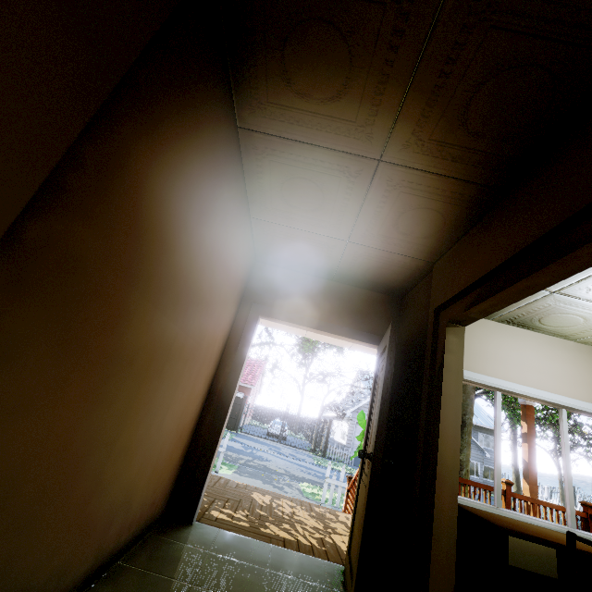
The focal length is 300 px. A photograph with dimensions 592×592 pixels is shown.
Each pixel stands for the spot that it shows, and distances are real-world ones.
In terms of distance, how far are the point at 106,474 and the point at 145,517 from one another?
1048mm

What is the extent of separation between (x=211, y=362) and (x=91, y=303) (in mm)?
1933

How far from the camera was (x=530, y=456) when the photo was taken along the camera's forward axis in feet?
18.7

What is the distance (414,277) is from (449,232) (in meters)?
0.83

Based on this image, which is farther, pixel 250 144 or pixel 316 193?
pixel 316 193

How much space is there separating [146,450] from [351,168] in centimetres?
235

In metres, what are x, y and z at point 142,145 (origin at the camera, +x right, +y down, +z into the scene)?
(-0.60, -0.59, 1.15)

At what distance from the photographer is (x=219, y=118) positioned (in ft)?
5.73

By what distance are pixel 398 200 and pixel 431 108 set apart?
72 cm

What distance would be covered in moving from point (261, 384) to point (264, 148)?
37.0 m

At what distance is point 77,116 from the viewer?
31.3 inches

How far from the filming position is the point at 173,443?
2.43m

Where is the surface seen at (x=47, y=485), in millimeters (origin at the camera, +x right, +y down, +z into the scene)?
(-937, 713, 1116)

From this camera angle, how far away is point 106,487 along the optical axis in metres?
1.55

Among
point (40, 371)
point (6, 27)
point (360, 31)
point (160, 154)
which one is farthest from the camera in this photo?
point (360, 31)

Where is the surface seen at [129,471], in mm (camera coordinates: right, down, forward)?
(-992, 1042, 1759)

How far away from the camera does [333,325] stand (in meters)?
3.51

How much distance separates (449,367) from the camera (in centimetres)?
224

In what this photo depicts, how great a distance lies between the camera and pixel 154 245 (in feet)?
4.62

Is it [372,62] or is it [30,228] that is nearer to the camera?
[30,228]

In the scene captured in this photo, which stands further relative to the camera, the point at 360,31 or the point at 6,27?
the point at 360,31

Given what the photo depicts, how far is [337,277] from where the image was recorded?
3641mm

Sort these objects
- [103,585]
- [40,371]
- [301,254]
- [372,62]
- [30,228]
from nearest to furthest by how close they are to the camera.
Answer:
[30,228], [40,371], [372,62], [103,585], [301,254]
